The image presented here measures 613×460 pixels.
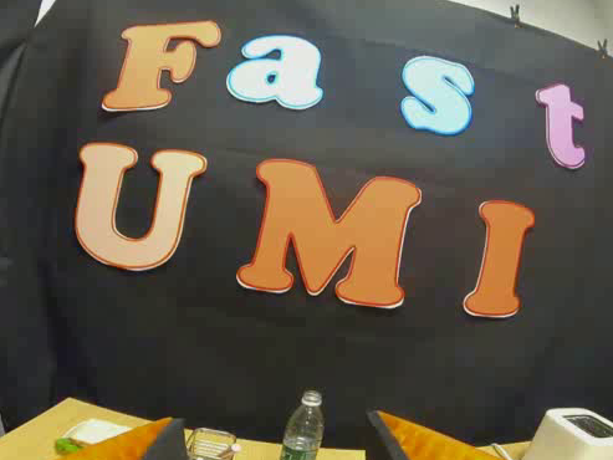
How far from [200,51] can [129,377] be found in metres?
0.890

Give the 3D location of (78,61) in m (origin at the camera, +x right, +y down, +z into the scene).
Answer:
(-0.572, -0.492, 0.809)

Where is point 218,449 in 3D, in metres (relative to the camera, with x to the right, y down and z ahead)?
(-0.132, 0.397, 0.531)

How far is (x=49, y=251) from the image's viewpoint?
788 millimetres

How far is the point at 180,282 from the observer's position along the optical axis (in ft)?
2.672

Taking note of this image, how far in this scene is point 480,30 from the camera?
879 millimetres

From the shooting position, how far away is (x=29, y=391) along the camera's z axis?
2.485 feet

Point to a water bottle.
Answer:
(302, 439)

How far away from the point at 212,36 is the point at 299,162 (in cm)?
41.9

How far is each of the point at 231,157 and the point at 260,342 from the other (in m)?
0.458

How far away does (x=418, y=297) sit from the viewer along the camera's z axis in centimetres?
83.7

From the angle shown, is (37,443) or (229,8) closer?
(37,443)

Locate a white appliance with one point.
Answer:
[576,441]

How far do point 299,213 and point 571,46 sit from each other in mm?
1018

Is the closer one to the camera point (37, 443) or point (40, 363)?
point (37, 443)

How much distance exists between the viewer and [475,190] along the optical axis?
845 mm

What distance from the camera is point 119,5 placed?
822 millimetres

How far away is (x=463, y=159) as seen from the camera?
85.3 cm
